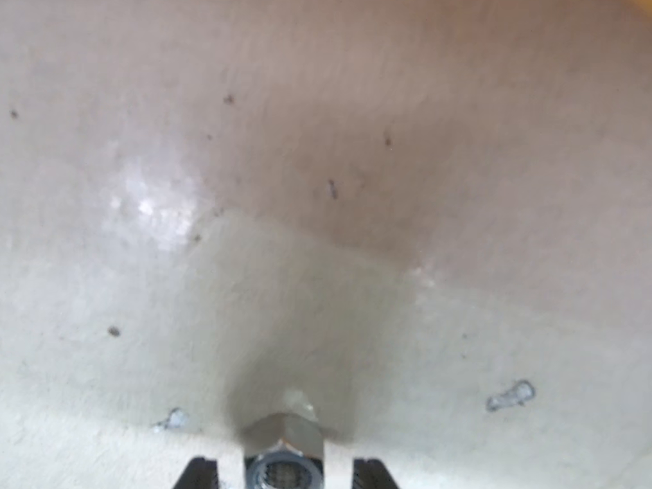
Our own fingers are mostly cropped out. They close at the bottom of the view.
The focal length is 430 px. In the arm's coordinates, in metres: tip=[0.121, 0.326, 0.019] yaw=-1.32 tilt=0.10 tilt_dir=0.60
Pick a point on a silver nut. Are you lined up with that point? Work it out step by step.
Silver nut: pixel (286, 447)
Where the gripper would land: (288, 467)
Error right in the picture ≈ -0.001 m
Error up in the picture ≈ 0.005 m
Picture right, in the arm's axes = (cos(yaw), sin(yaw)) = (cos(-1.32), sin(-1.32)) = (0.248, -0.969)
Picture up, in the arm's axes = (-sin(yaw), cos(yaw)) = (0.969, 0.248)
Move = error right × picture right + error up × picture up = -0.001 × (0.248, -0.969) + 0.005 × (0.969, 0.248) = (0.005, 0.002) m
New position = tip + move = (0.121, 0.326) + (0.005, 0.002) = (0.126, 0.328) m
Distance to move = √(0.005² + 0.002²) = 0.005 m
Lined up (within 0.02 m)? 0.005 < 0.02, so yes
